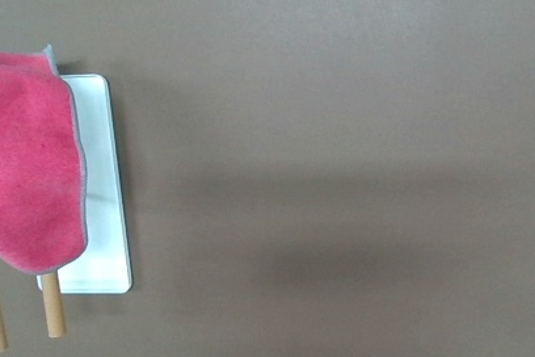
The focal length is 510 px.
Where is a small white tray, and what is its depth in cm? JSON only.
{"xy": [100, 271], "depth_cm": 56.2}
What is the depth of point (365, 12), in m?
0.492
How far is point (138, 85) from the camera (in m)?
0.520
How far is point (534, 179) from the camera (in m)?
0.520
